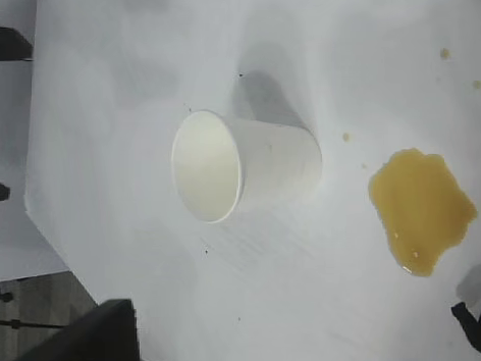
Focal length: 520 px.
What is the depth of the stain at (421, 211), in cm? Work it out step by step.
Actual size ≈ 6.3 cm
Edge pixels: (388, 162), (446, 249)
Size in the image = √((446 − 388)² + (249 − 162)²) = 105 px
Distance = focal length × actual size ÷ size in the image = 520 × 6.3 ÷ 105 = 31.2 cm
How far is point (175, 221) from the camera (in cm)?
48.8
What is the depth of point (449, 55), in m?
0.287
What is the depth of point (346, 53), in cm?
33.6
